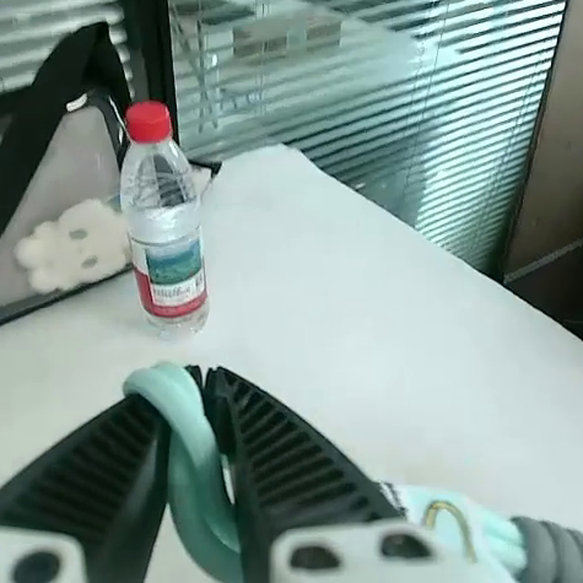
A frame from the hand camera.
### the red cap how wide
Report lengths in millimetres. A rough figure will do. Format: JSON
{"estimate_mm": 32}

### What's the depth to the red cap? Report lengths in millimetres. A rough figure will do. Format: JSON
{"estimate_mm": 387}

